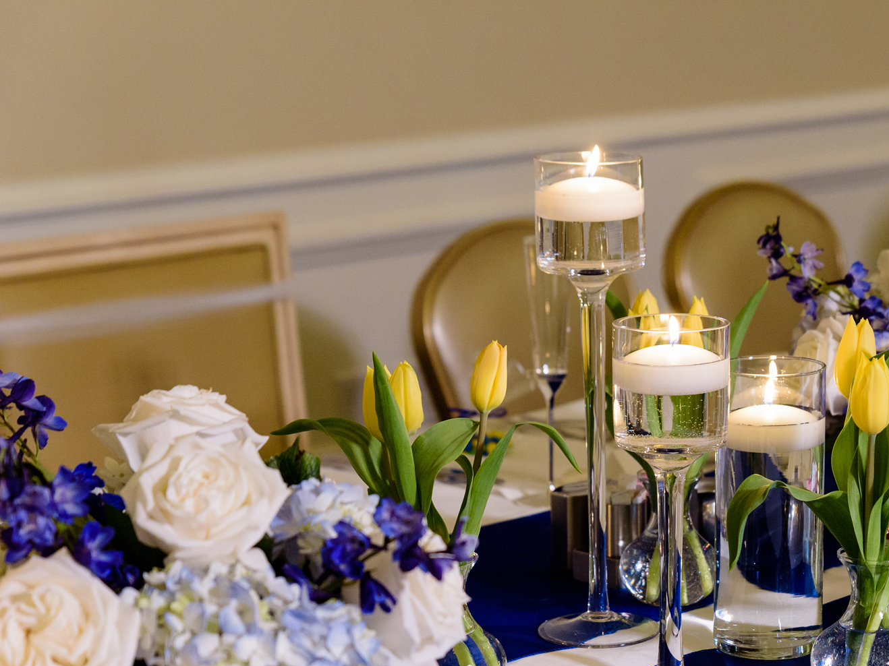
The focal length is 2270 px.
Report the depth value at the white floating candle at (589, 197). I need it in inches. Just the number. 69.7
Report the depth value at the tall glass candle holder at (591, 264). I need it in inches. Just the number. 70.1
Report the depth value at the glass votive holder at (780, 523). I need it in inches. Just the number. 69.4
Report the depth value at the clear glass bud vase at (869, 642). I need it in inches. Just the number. 66.1
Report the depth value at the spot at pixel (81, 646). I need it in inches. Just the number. 52.9
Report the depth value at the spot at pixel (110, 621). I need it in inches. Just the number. 53.0
